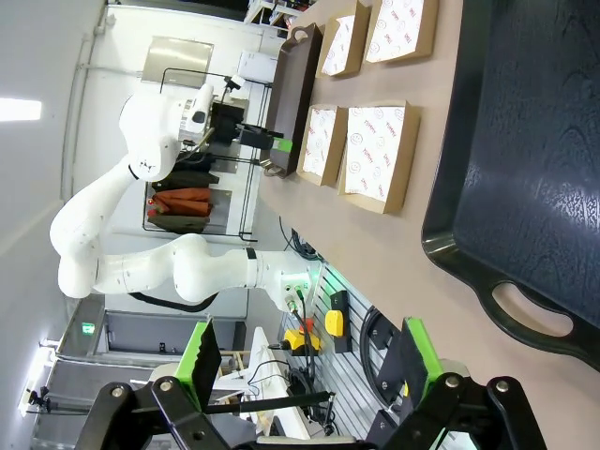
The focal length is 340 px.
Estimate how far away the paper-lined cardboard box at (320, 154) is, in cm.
63.3
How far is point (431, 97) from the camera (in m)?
0.375
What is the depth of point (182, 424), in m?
0.083
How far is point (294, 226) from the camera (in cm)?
77.3
